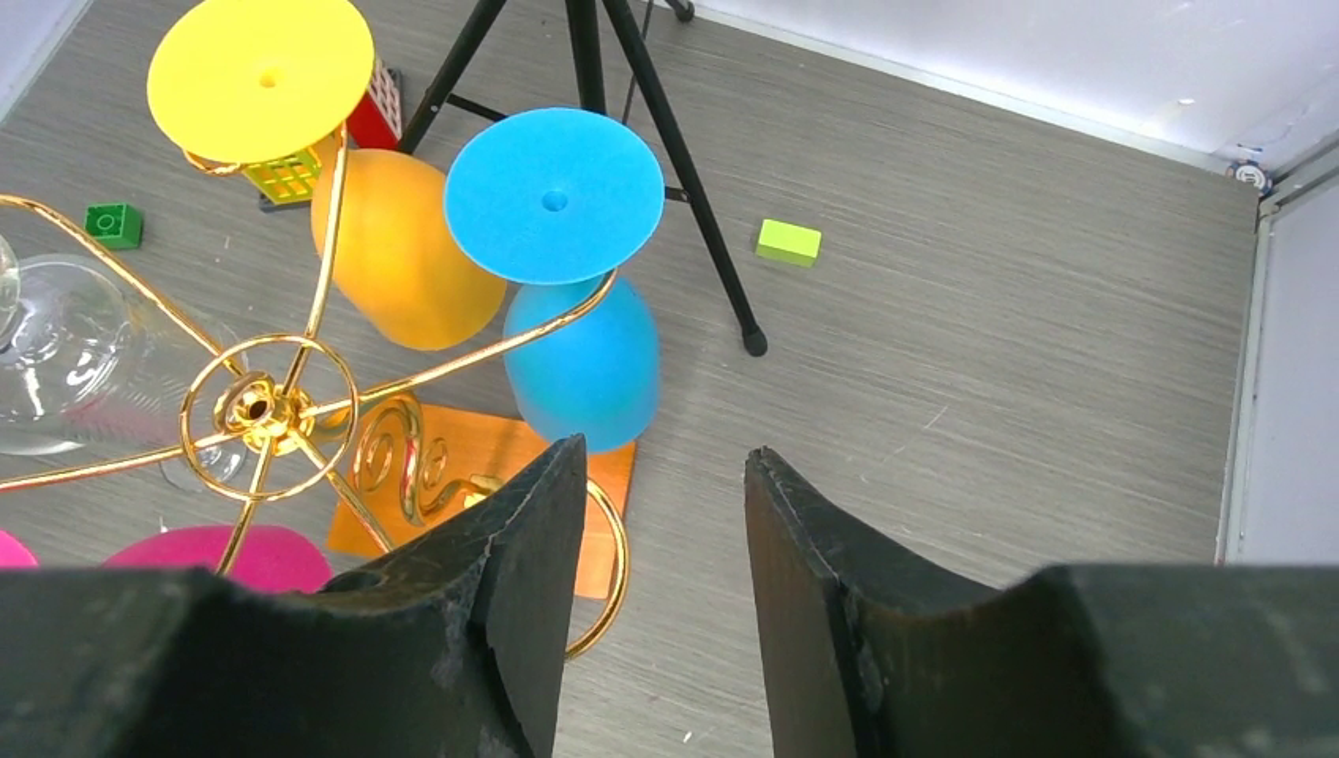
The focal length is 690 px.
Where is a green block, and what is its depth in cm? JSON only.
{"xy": [788, 243], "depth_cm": 57.2}
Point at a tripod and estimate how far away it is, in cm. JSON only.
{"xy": [588, 38], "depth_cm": 43.0}
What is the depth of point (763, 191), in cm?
61.2
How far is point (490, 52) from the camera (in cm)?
64.6
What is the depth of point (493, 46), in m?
0.647
